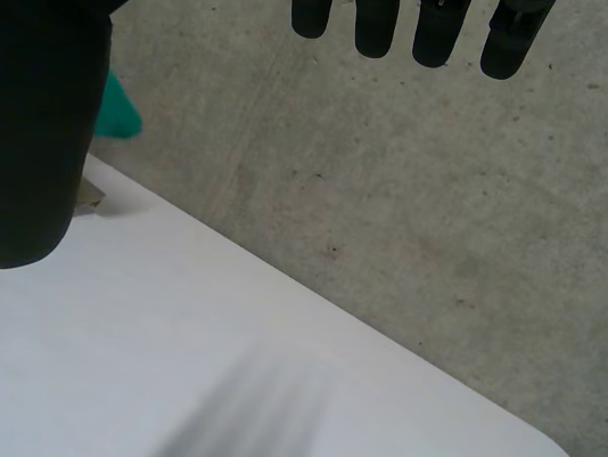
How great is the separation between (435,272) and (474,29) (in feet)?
1.132

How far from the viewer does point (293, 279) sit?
732mm

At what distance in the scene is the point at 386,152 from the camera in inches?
26.08

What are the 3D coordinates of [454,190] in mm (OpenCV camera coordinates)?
(216, -54, 647)

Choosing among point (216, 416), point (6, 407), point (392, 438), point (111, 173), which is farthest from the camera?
point (111, 173)

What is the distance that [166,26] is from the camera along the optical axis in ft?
2.347

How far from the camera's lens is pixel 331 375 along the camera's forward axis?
52.8 centimetres

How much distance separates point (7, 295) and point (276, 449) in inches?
10.61

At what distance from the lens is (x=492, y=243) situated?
0.647 meters

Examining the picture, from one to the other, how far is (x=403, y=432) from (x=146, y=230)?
16.48 inches

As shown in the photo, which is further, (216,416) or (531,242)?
(531,242)

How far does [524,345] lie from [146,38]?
76.2cm

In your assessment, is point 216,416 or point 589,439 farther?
point 589,439

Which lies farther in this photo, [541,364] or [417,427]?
[541,364]

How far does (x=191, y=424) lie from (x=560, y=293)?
53.0cm

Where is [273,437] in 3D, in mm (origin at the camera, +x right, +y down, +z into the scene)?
(-27, 182, 395)

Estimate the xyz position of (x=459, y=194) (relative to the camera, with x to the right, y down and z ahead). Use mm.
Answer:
(222, -49, 646)

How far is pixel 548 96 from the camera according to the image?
1.950 ft

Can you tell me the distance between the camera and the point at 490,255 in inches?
25.63

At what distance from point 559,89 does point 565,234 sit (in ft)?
0.636

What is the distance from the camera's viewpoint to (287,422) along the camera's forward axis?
42.1 centimetres

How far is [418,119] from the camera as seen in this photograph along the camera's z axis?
2.106 feet

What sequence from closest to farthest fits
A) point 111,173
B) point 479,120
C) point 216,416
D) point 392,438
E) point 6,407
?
1. point 6,407
2. point 216,416
3. point 392,438
4. point 479,120
5. point 111,173
